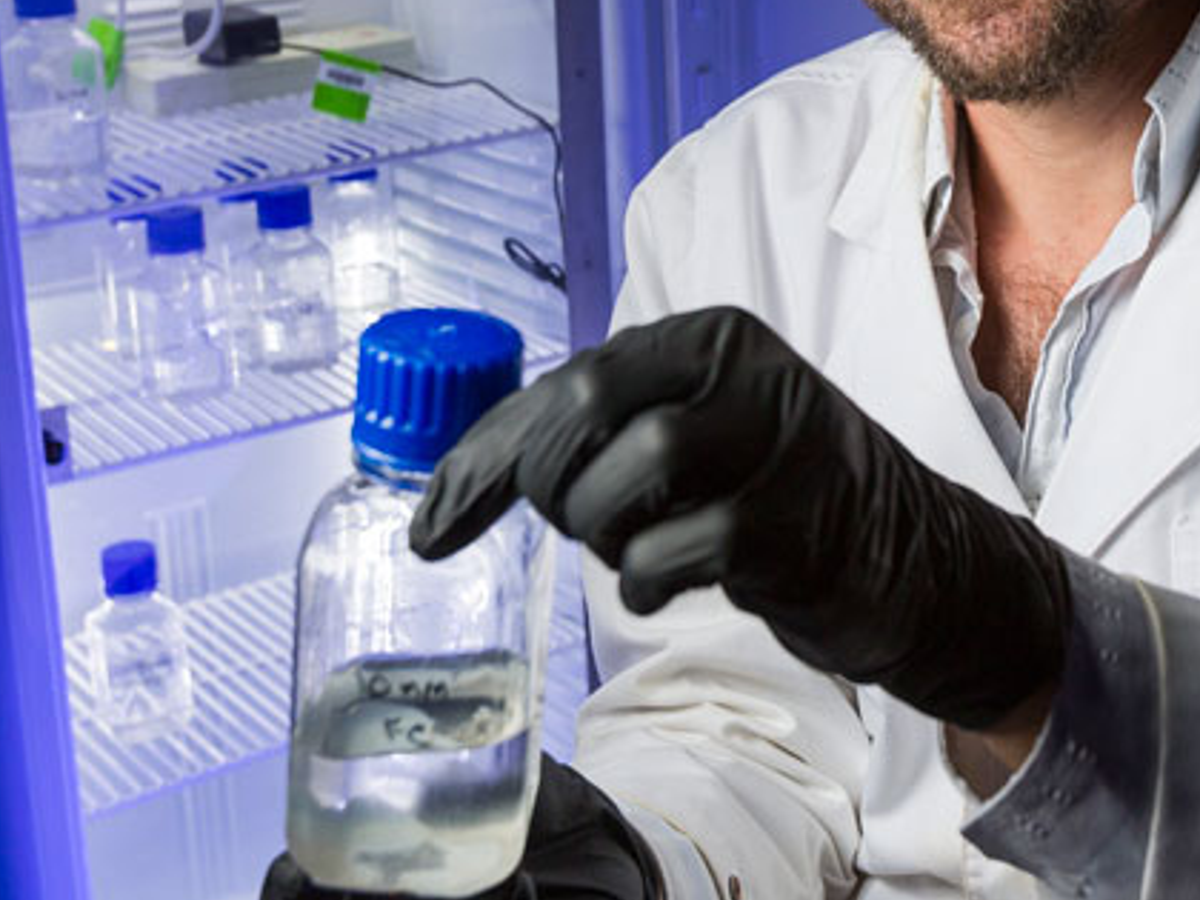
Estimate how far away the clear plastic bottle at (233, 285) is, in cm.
264.3
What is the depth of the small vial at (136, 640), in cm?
246.3
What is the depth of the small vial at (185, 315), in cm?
255.1
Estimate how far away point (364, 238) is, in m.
2.732
